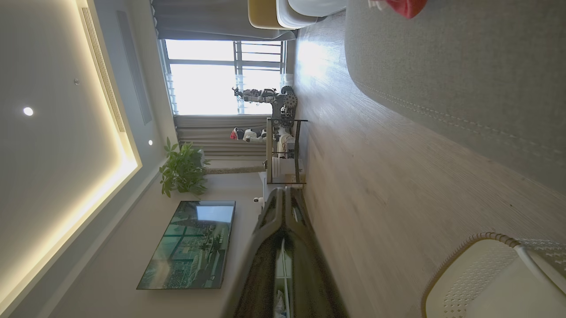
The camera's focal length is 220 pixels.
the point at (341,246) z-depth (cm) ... 137.9
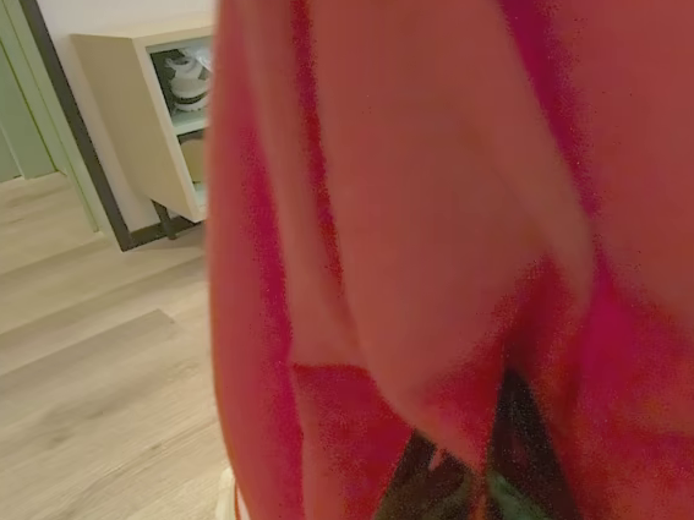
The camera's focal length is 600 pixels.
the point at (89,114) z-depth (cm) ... 156.1
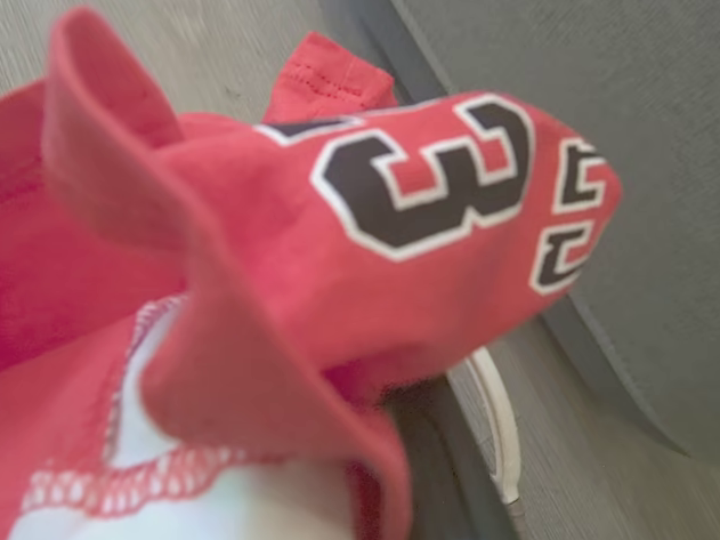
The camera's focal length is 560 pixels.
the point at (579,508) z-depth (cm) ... 43.9
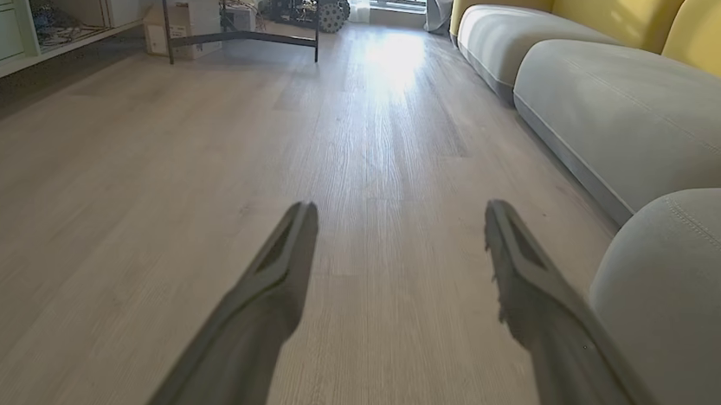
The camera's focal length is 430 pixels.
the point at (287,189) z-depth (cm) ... 112.5
